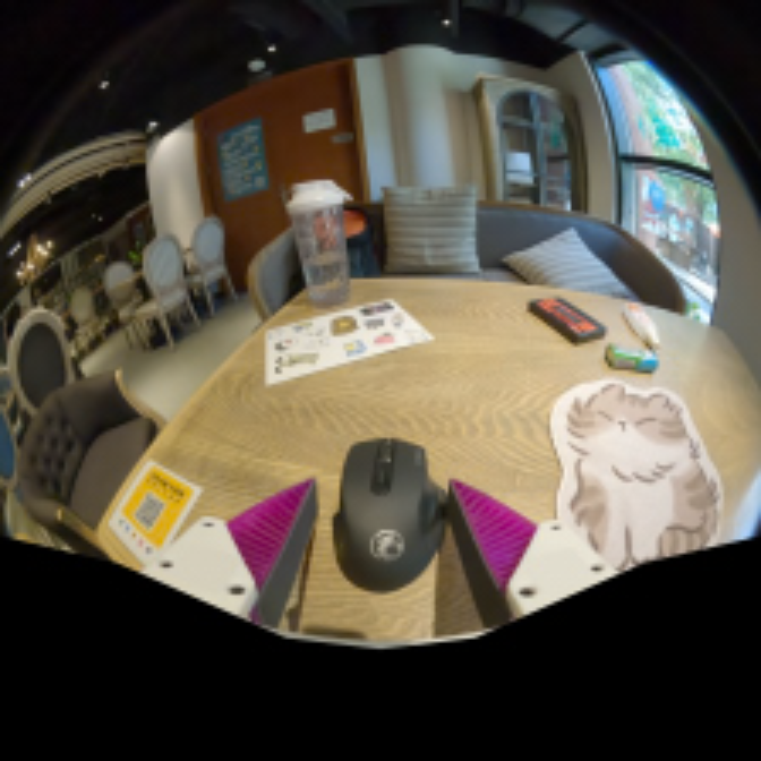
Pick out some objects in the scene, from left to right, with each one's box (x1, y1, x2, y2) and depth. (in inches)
- white chair: [132, 234, 200, 350], 78.8 in
- white chair: [187, 217, 238, 316], 96.0 in
- white sticker sheet: [265, 299, 435, 384], 16.4 in
- clear plastic cup: [289, 180, 350, 306], 15.8 in
- striped pillow: [384, 187, 479, 275], 47.3 in
- striped pillow: [503, 228, 635, 299], 40.7 in

